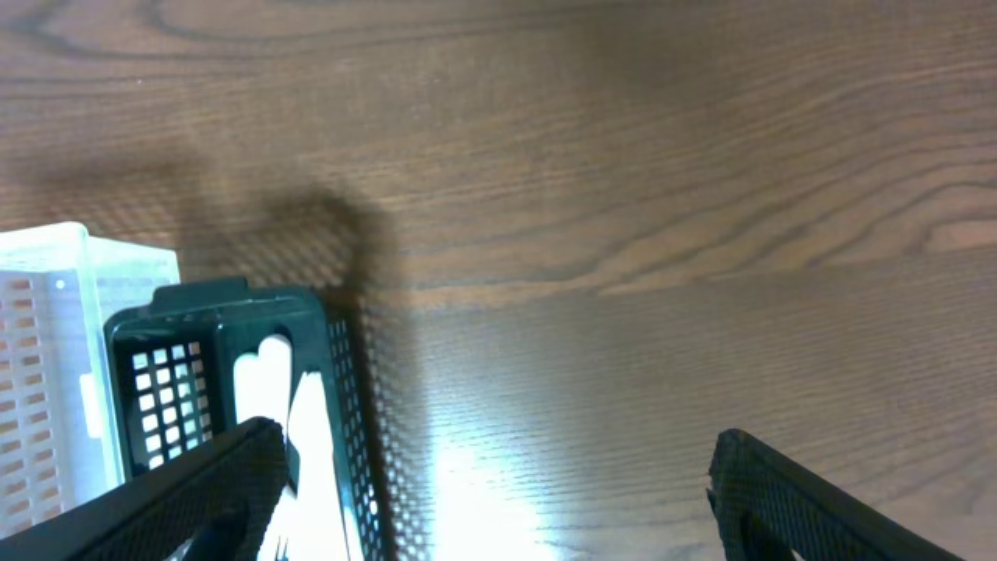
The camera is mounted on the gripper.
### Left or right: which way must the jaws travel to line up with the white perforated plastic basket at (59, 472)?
left

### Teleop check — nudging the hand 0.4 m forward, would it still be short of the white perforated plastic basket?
no

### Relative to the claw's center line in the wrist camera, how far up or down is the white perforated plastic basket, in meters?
0.204 m down

